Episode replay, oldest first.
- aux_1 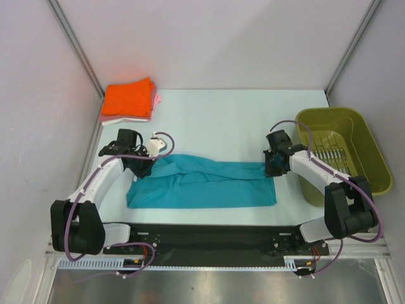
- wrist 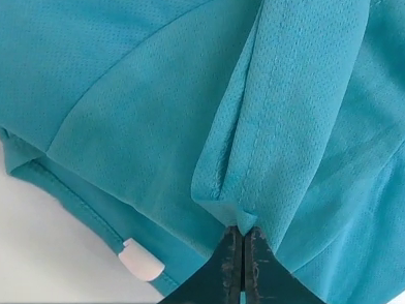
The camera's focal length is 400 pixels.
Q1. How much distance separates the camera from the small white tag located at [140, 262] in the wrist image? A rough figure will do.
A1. About 0.22 metres.

